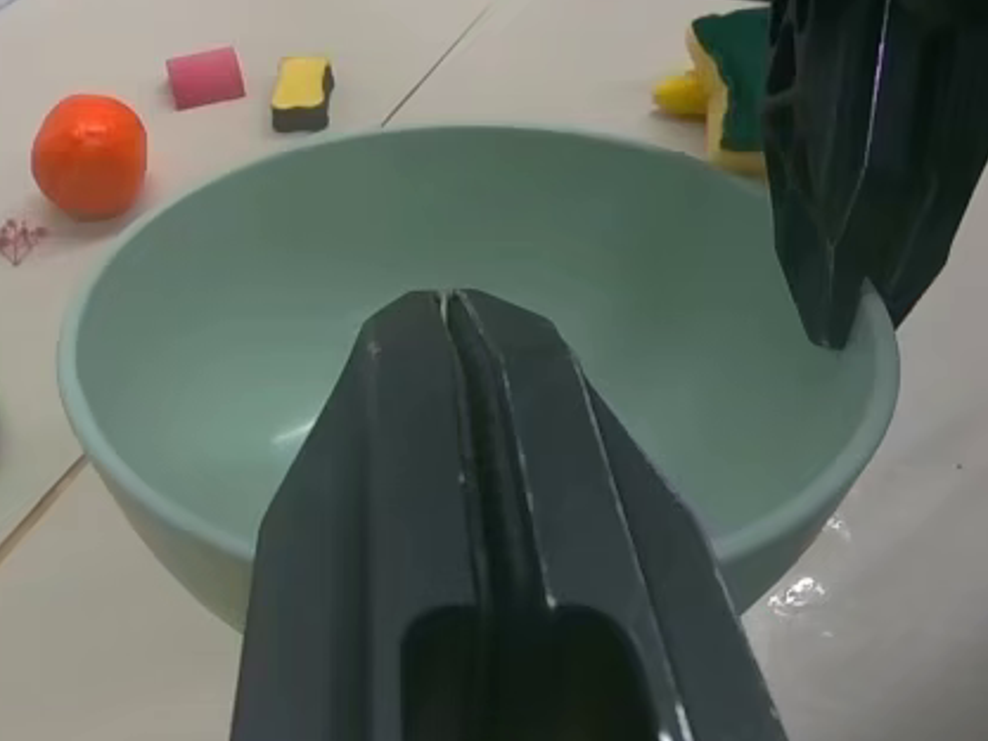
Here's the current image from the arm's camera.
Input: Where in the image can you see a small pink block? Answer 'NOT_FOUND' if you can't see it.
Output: column 202, row 74
